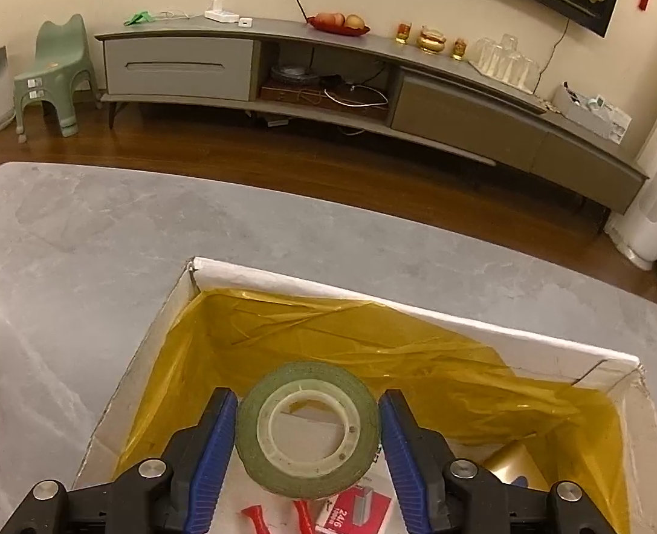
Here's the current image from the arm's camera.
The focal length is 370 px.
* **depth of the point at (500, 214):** 51.7 inches
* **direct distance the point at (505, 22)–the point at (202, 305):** 65.4 inches
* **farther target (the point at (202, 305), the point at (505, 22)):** the point at (505, 22)
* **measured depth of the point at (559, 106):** 51.2 inches
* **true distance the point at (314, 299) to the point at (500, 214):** 54.0 inches
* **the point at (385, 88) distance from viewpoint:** 52.9 inches
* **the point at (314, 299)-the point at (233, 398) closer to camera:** the point at (233, 398)
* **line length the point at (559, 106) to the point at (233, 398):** 69.6 inches
